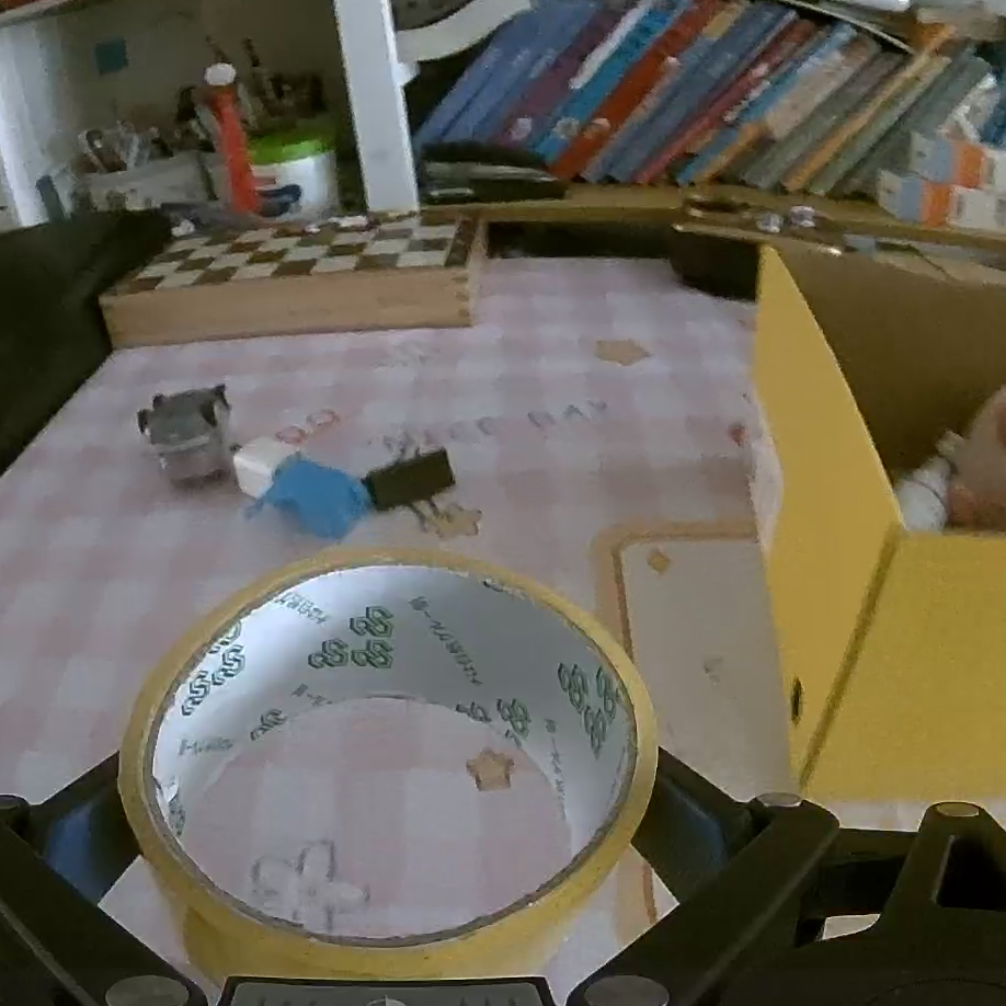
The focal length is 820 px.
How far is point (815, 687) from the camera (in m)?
0.236
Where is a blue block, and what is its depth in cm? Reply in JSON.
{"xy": [317, 494], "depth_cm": 38.7}
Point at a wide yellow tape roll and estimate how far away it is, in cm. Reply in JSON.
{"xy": [388, 757], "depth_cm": 29.0}
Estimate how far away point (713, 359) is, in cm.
48.9
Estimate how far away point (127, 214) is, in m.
0.704
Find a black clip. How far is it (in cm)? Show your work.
Location: (410, 478)
Edges: (369, 497), (451, 465)
Span in pixels = sqrt((451 - 369)^2 + (497 - 465)^2) = 88 px
Actual span ≈ 4.4 cm
Depth = focal length * actual span / span in pixels = 820 * 4.4 / 88 = 41.0 cm
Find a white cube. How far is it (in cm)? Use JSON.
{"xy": [262, 464], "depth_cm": 40.5}
